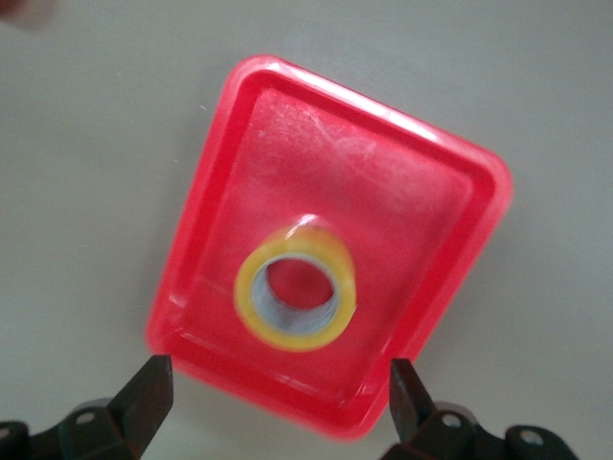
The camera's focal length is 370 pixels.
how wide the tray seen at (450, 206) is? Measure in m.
0.262 m
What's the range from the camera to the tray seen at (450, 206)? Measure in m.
0.345 m
